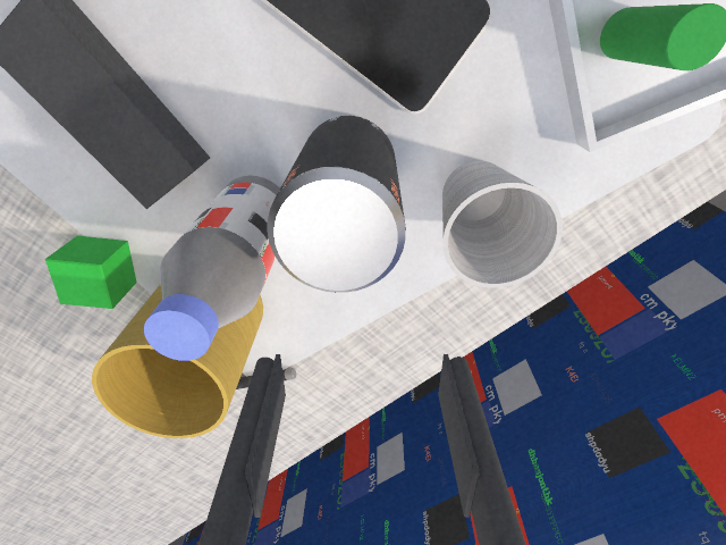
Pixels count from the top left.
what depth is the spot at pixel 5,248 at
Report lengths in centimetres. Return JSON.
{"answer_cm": 34.3}
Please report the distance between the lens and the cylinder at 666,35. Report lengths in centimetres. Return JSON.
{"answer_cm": 19.4}
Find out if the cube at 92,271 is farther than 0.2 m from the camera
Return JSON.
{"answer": true}
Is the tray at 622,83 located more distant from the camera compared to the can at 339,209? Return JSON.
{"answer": true}
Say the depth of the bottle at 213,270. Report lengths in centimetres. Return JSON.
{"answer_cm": 20.9}
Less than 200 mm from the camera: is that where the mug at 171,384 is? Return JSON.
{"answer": false}
